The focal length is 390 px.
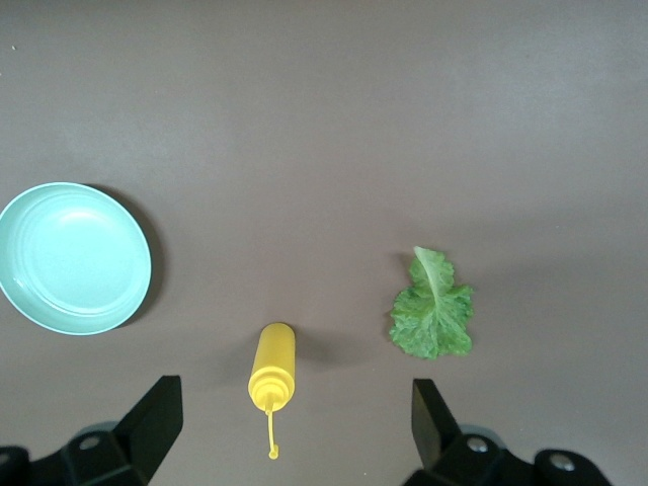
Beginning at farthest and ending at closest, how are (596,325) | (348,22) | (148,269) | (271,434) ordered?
(596,325) > (148,269) > (348,22) > (271,434)

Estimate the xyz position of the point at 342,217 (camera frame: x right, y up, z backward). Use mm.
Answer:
(21, 36, -509)

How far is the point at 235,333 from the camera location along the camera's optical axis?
53.9 cm

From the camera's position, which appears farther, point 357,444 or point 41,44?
point 357,444

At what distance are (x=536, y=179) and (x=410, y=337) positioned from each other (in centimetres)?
26.4

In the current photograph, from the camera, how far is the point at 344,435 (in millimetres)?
574

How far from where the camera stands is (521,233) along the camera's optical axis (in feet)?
1.696

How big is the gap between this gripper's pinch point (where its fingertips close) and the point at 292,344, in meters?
0.335

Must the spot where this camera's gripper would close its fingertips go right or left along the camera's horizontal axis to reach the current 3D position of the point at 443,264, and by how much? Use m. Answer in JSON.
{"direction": "right", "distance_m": 0.162}

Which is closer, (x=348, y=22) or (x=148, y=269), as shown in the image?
(x=348, y=22)

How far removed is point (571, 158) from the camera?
0.499 meters

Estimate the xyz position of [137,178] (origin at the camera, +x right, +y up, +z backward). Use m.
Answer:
(-0.242, 0.084, -0.497)

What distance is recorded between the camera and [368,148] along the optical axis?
1.615 feet

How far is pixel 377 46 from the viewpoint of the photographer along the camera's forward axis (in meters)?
0.470

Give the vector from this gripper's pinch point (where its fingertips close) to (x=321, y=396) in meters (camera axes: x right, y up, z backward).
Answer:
(0.004, -0.158, -0.397)

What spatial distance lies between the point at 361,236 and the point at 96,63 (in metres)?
0.389

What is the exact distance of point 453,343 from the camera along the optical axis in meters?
0.530

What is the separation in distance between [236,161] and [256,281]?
15.9 centimetres

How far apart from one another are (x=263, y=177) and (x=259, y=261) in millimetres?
110

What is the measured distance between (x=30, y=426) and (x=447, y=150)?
0.700m

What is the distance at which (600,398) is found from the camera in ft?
1.857

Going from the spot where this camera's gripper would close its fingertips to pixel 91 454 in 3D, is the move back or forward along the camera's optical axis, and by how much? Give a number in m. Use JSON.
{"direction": "back", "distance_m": 0.063}

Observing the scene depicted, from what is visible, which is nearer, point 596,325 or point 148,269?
point 148,269

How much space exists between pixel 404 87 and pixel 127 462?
0.474 metres

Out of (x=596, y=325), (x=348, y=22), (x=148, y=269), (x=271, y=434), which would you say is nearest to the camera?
(x=271, y=434)

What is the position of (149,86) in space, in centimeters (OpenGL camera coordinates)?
(-21.7, 19.4, -47.6)

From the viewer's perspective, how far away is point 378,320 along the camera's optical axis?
21.20 inches
